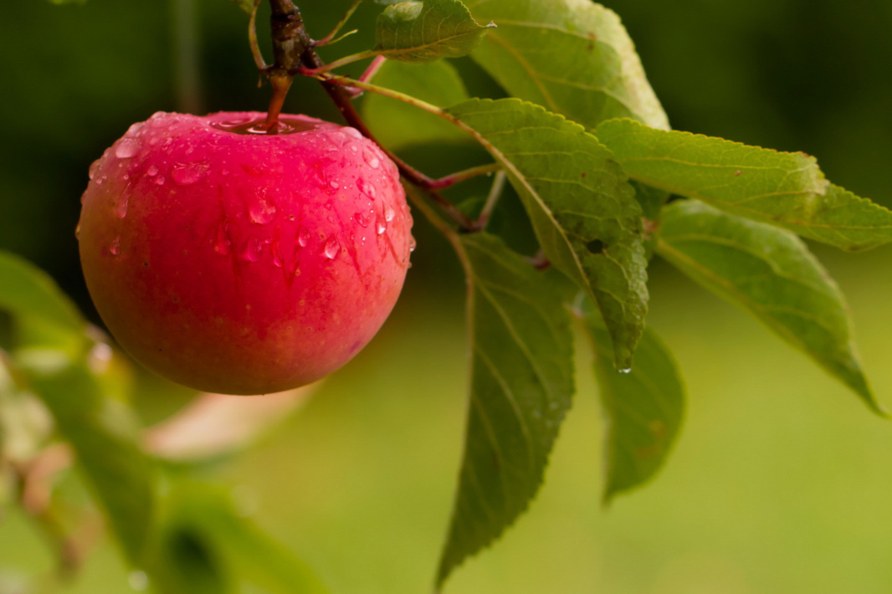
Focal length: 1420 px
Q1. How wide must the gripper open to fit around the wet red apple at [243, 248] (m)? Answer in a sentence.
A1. For the wet red apple at [243, 248], the width is 0.07 m.

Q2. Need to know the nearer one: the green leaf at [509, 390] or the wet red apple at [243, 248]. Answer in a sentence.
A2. Weighing the green leaf at [509, 390] against the wet red apple at [243, 248] for camera distance, the nearer is the wet red apple.

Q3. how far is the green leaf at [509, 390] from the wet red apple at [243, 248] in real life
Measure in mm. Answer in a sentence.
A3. The estimated distance from the green leaf at [509, 390] to the wet red apple at [243, 248] is 84 mm.

